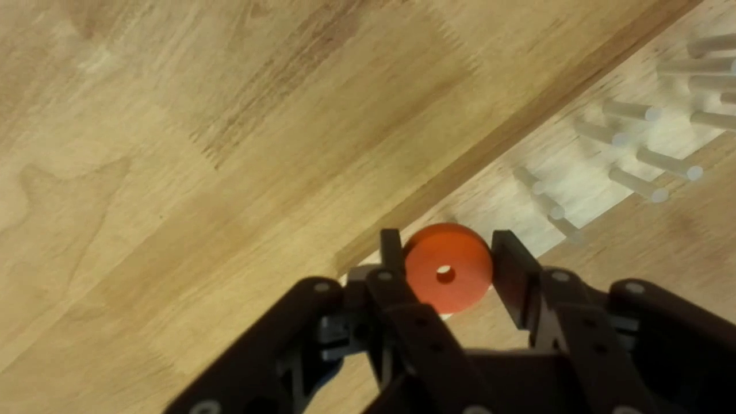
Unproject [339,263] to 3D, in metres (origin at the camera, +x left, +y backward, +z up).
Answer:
(0.016, -0.235, -0.030)

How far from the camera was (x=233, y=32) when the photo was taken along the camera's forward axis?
0.203m

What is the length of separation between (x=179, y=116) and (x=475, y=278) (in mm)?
167

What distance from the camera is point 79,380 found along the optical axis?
273 millimetres

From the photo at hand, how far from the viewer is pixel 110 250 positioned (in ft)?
0.798

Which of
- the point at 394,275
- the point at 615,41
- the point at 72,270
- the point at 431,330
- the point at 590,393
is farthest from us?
the point at 72,270

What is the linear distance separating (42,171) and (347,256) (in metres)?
0.174

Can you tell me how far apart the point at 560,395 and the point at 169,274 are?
0.223 metres

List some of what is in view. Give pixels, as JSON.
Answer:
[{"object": "orange ring", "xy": [448, 252]}]

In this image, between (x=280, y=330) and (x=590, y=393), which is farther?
(x=280, y=330)

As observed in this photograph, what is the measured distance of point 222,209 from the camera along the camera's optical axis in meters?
0.230

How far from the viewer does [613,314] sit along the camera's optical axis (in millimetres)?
116

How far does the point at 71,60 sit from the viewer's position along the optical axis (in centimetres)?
21.3

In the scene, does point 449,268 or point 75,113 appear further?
point 75,113

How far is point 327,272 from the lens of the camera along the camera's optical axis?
0.779 feet

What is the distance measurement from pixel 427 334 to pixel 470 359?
0.011m

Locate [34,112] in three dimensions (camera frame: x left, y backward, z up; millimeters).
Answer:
(176, -222, 51)

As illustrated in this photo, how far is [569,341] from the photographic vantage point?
91 millimetres
